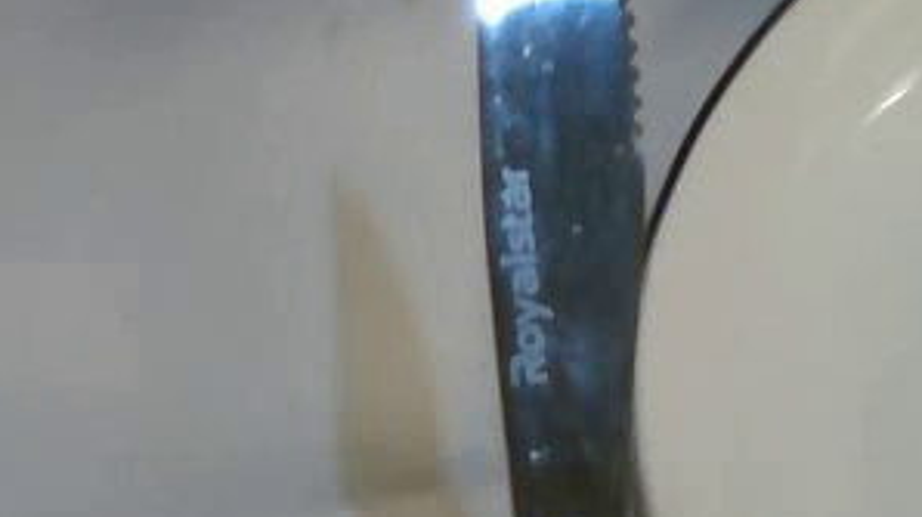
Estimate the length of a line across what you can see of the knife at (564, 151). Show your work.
Actual size ≈ 1.4 cm
Edges: (485, 157), (636, 147)
Apparent size = √((636 − 485)² + (157 − 147)²) = 151 px
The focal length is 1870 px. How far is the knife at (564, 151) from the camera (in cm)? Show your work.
Depth = focal length × actual size / apparent size = 1870 × 1.4 / 151 = 17.3 cm
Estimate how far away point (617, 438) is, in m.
0.173
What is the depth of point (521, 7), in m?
0.171
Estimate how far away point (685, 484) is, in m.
0.280
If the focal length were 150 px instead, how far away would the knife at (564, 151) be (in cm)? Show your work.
Depth = focal length × actual size / apparent size = 150 × 1.4 / 151 = 1.4 cm
